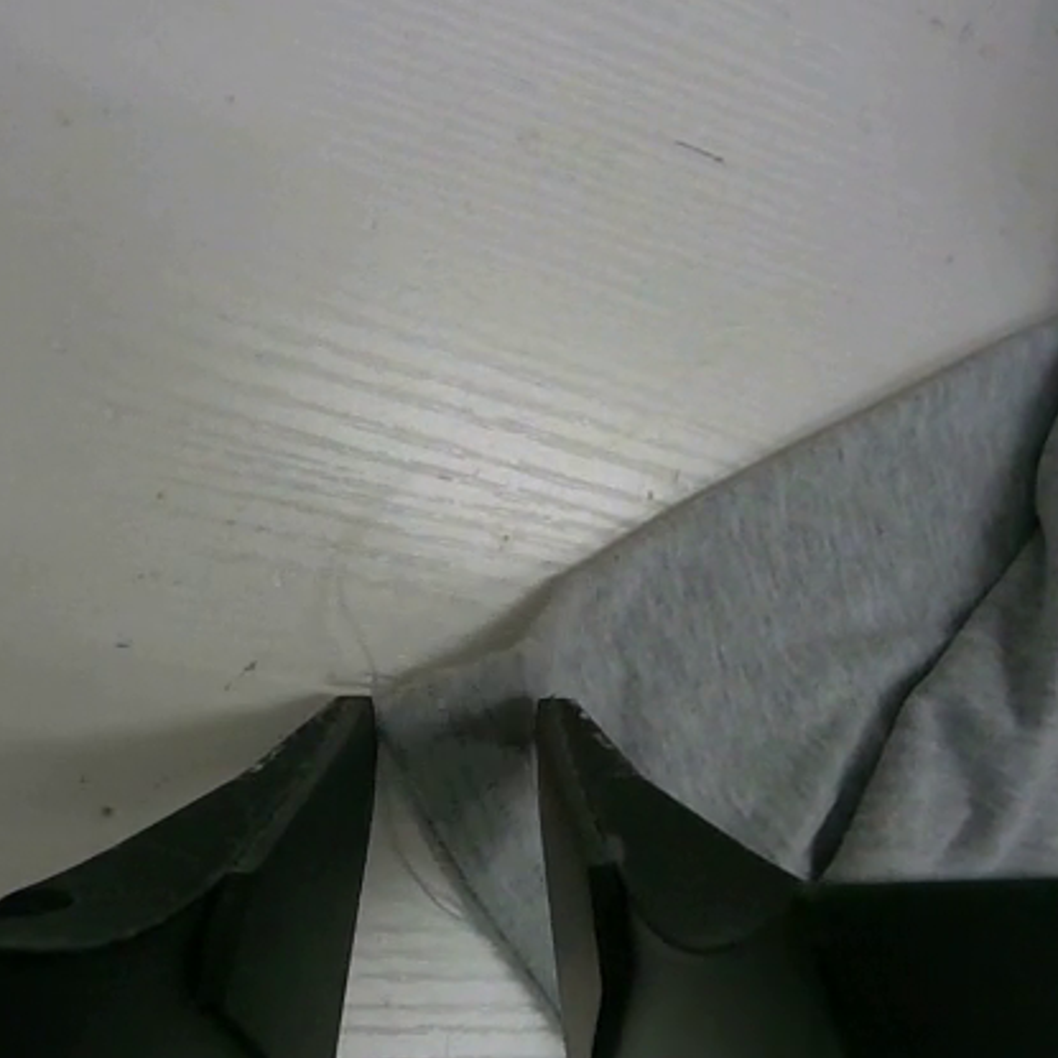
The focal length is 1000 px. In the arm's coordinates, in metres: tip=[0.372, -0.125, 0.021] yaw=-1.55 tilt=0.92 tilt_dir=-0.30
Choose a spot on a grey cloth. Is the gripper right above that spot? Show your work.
Grey cloth: at (990, 633)
Going straight down, the gripper lands at: (429, 714)
Offset right in the image ≈ 0.119 m
Offset up in the image ≈ 0.011 m
Image right, in the arm's axes = (cos(yaw), sin(yaw)) = (cos(-1.55), sin(-1.55)) = (0.021, -1.000)
Image up, in the arm's axes = (-sin(yaw), cos(yaw)) = (1.000, 0.021)
Move = offset right · image right + offset up · image up = 0.119 · (0.021, -1.000) + 0.011 · (1.000, 0.021) = (0.013, -0.119) m
Goal = tip + move = (0.372, -0.125) + (0.013, -0.119) = (0.385, -0.244) m
Length of the move = √(0.013² + (-0.119)²) = 0.120 m
Lined up (within 0.02 m)? 0.120 ≥ 0.02, so no
